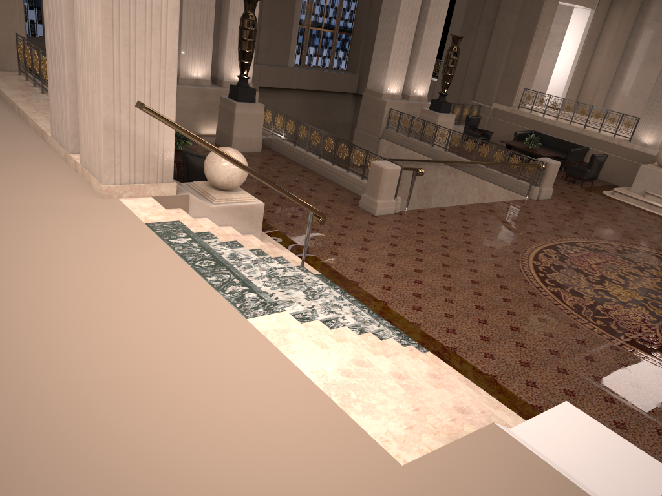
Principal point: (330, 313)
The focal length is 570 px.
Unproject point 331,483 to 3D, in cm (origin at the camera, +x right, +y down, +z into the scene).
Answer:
(0, 81, 271)

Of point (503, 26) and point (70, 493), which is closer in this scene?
point (70, 493)

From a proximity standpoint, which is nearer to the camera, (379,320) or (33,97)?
(379,320)

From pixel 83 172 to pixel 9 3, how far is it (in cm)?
533

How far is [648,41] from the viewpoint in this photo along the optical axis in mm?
19376

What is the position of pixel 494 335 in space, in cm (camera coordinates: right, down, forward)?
(185, 25, 644)

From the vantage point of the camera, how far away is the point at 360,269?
7433 mm

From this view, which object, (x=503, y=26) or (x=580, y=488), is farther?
(x=503, y=26)

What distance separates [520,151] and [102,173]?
45.4 feet

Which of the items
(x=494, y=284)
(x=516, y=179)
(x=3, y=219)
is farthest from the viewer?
(x=516, y=179)

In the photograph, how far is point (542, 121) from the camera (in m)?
16.8

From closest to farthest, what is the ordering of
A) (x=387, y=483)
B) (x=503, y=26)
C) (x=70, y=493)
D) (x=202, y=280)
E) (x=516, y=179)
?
1. (x=70, y=493)
2. (x=387, y=483)
3. (x=202, y=280)
4. (x=516, y=179)
5. (x=503, y=26)

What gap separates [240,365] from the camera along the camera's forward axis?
11.2 ft

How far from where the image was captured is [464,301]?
23.3ft

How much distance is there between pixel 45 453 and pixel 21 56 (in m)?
8.70

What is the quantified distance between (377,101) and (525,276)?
893cm

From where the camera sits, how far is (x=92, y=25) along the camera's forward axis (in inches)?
192

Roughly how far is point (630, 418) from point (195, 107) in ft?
33.5

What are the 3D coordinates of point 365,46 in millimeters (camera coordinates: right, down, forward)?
(1344, -10390, 22129)

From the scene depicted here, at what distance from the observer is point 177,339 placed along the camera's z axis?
355cm

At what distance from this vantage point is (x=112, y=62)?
4.93 metres

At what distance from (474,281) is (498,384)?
2.47m

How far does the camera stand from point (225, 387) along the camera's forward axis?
127 inches
